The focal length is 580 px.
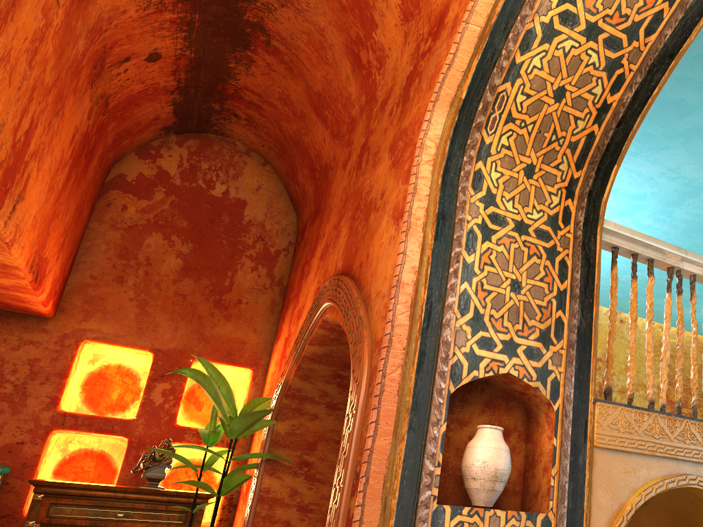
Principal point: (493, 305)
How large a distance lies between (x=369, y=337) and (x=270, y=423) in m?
2.42

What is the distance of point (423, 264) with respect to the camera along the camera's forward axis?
2.90 meters

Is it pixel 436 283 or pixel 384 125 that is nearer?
pixel 436 283

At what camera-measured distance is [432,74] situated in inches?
137

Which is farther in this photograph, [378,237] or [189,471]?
[189,471]

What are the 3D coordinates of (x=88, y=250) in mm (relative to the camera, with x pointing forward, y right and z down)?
(5999, -4150, -560)

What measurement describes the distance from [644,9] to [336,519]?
305 centimetres

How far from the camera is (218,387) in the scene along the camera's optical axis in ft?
17.3

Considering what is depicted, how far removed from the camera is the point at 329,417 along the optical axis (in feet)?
18.0

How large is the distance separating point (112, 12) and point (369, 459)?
4094 mm

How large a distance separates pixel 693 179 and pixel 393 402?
4.06m

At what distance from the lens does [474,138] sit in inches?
125

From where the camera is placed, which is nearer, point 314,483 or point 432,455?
point 432,455

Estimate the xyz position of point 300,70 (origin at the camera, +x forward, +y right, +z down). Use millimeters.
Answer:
(5537, -1858, -2227)

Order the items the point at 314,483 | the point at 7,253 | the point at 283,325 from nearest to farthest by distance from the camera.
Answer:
the point at 7,253 → the point at 314,483 → the point at 283,325

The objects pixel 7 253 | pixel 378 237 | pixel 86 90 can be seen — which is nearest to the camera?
pixel 378 237

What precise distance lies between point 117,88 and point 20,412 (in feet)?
10.2

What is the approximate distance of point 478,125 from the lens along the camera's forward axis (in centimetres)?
316

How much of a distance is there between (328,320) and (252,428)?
1499mm

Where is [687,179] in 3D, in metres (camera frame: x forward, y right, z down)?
(5.55, 1.83, -1.20)

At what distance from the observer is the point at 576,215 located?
3.48 metres

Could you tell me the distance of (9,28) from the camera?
296 cm

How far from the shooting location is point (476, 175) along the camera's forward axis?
3.18 metres
